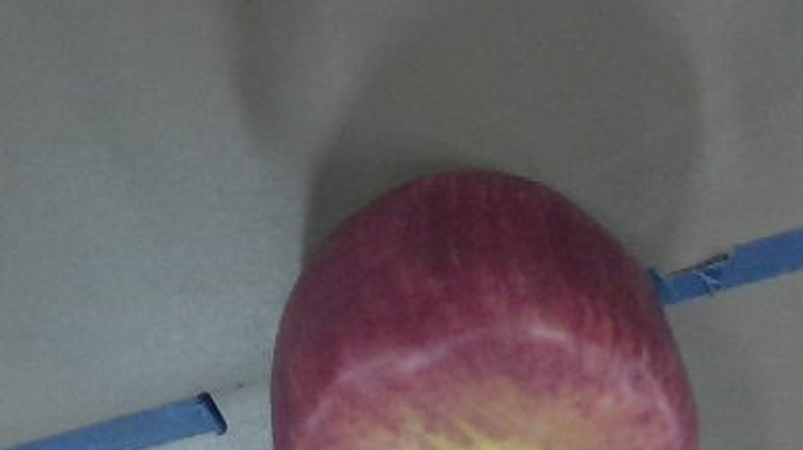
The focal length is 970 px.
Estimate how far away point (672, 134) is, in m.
0.190
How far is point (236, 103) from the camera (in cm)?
18.6
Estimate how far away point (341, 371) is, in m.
0.148
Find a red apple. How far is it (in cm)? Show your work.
Location: (487, 417)
Edges: (274, 446), (685, 377)
Apparent size = sqrt((685 - 274)^2 + (446 - 377)^2) = 417 px
Physical size ≈ 6.5 cm
Depth = focal length * physical size / apparent size = 970 * 6.5 / 417 = 15.1 cm
